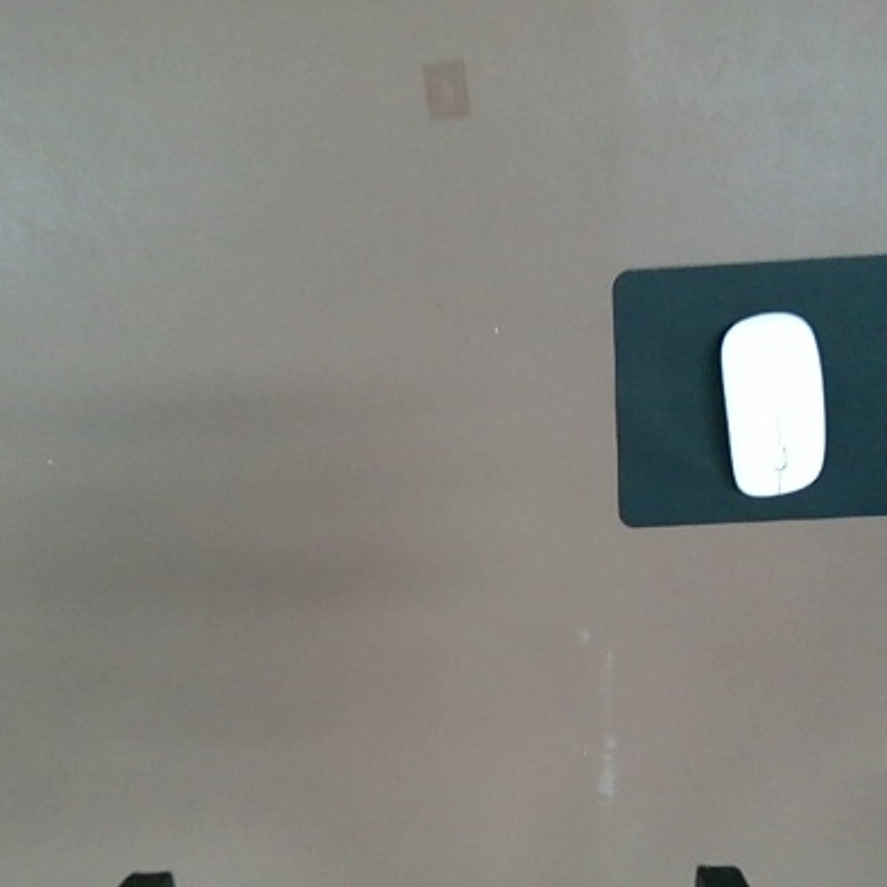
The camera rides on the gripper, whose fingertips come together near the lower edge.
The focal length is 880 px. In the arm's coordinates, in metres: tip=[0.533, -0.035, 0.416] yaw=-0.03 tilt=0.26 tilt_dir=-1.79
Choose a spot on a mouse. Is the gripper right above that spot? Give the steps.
Mouse: at (768, 349)
Spot straight below the gripper: (511, 429)
Gap right in the image ~ 0.155 m
Gap up in the image ~ 0.050 m
Image right, in the arm's axes = (cos(yaw), sin(yaw)) = (cos(-0.03), sin(-0.03)) = (1.000, -0.030)
Image up, in the arm's axes = (-sin(yaw), cos(yaw)) = (0.030, 1.000)
Move = gap right * image right + gap up * image up = 0.155 * (1.000, -0.030) + 0.050 * (0.030, 1.000) = (0.157, 0.045) m
New position = tip + move = (0.533, -0.035) + (0.157, 0.045) = (0.690, 0.010) m
Distance to move = sqrt(0.157**2 + 0.045**2) = 0.163 m
Lined up (within 0.02 m)? 0.163 >= 0.02, so no
